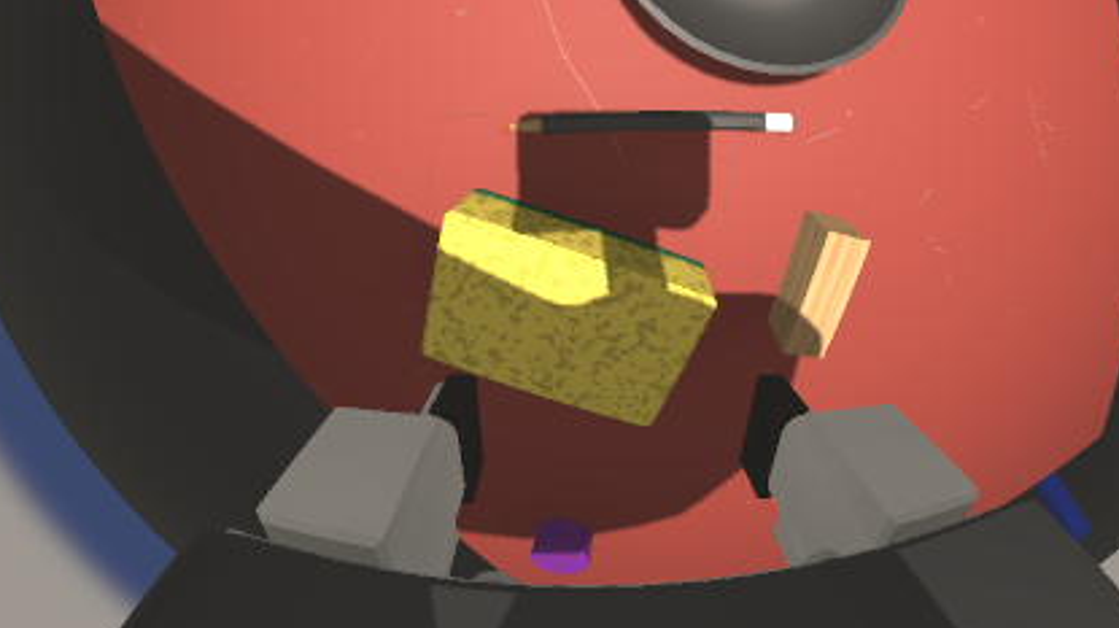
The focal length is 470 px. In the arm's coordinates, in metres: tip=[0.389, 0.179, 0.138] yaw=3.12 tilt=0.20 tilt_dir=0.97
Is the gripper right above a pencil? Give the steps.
Pencil: pixel (656, 122)
Going straight down, the gripper lands at: (624, 273)
Offset right in the image ~ 0.009 m
Offset up in the image ~ 0.050 m
Image right, in the arm's axes = (cos(yaw), sin(yaw)) = (cos(3.12), sin(3.12)) = (-1.000, 0.022)
Image up, in the arm's axes = (-sin(yaw), cos(yaw)) = (-0.022, -1.000)
Move = offset right * image right + offset up * image up = 0.009 * (-1.000, 0.022) + 0.050 * (-0.022, -1.000) = (-0.010, -0.050) m
Goal = tip + move = (0.389, 0.179) + (-0.010, -0.050) = (0.379, 0.129) m
Length of the move = sqrt((-0.010)**2 + (-0.050)**2) = 0.051 m
Lined up (within 0.02 m)? 0.051 >= 0.02, so no
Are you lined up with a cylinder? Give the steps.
Cylinder: pixel (562, 545)
Going straight down, the gripper lands at: (624, 273)
Offset right in the image ~ -0.023 m
Offset up in the image ~ -0.199 m
Image right, in the arm's axes = (cos(yaw), sin(yaw)) = (cos(3.12), sin(3.12)) = (-1.000, 0.022)
Image up, in the arm's axes = (-sin(yaw), cos(yaw)) = (-0.022, -1.000)
Move = offset right * image right + offset up * image up = -0.023 * (-1.000, 0.022) + (-0.199) * (-0.022, -1.000) = (0.027, 0.198) m
Goal = tip + move = (0.389, 0.179) + (0.027, 0.198) = (0.416, 0.377) m
Length of the move = sqrt(0.027**2 + 0.198**2) = 0.200 m
Lined up (within 0.02 m)? 0.200 >= 0.02, so no
